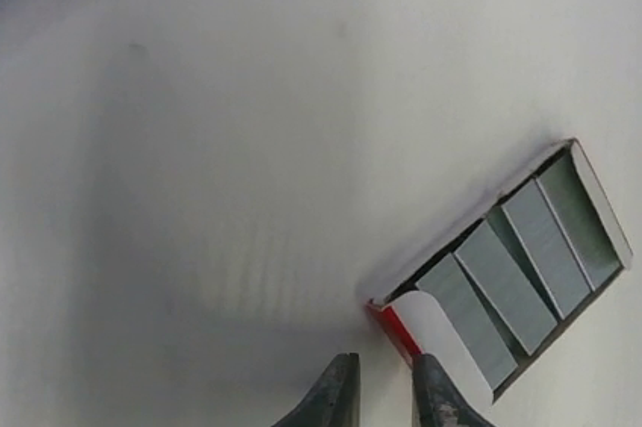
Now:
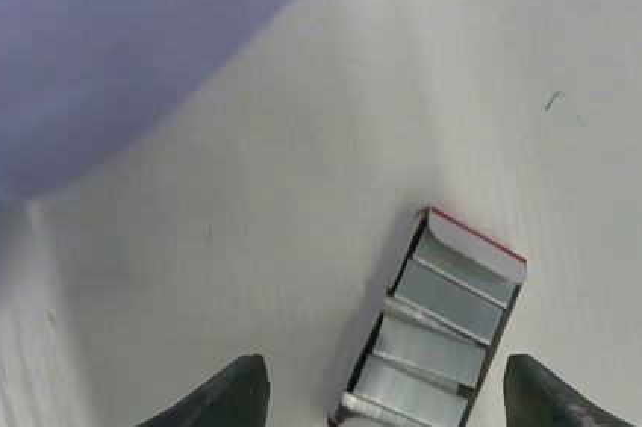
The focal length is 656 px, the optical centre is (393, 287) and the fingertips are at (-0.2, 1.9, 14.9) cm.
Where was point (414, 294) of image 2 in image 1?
[520, 217]
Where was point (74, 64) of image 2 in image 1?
out of view
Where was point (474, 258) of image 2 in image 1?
[601, 218]
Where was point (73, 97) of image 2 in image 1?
out of view
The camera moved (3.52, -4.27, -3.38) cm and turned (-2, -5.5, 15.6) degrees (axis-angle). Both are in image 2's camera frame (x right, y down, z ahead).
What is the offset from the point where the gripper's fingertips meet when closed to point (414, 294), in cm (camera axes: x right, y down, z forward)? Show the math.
Same point in image 1: (520, 217)
Lens distortion: small
Without the rotation = (520, 217) rotated by (2, 5.5, -15.6) degrees = (559, 151)
Parallax in x = 559 - 414 = 145 px
Pixels from centre = 559 - 393 = 166 px
Depth = (focal length * move right - pixels from centre * move ahead) / parallax = (656 * 3.52 - 166 * (-3.38)) / 145 = (2309.12 - (-561.08)) / 145 = 2870.2 / 145 = 19.8 cm
Right of the camera = (x - centre x) * depth / focal length = (414 - 393) * 19.8 / 656 = 0.6 cm
Down from the camera = (y - centre y) * depth / focal length = (294 - 287) * 19.8 / 656 = 0.2 cm
Offset = (right, down, depth) - fingertips = (0.6, 0.2, 19.8) - (-0.2, 1.9, 14.9) = (0.8, -1.7, 4.9) cm
Between the fingers? no
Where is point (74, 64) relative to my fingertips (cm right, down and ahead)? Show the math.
Same point in image 1: out of view, so can't triangulate
Estimated depth ~ 13.9 cm
Right of the camera = (x - centre x) * depth / focal length = (74 - 393) * 13.9 / 656 = -6.8 cm
Down from the camera = (y - centre y) * depth / focal length = (64 - 287) * 13.9 / 656 = -4.7 cm
Offset = (right, down, depth) - fingertips = (-6.8, -4.7, 13.9) - (-0.2, 1.9, 14.9) = (-6.6, -6.6, -1.0) cm
Between the fingers? no
